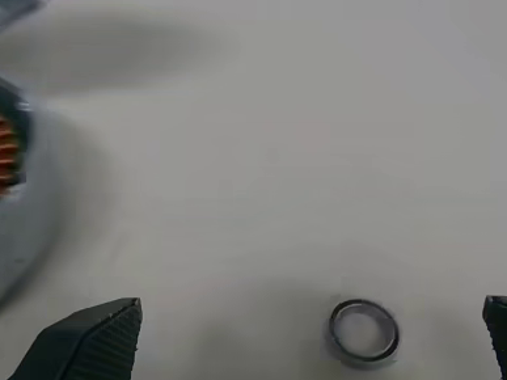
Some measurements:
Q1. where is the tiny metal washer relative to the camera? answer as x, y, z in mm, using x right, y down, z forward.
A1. [34, 25, 133]

